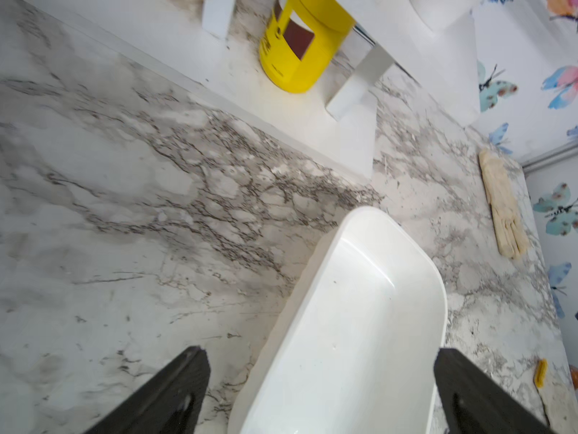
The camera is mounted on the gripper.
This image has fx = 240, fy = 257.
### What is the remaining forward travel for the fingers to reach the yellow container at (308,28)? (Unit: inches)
Approximately 8.1 in.

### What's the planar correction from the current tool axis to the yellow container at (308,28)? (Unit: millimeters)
Left 10 mm; up 135 mm.

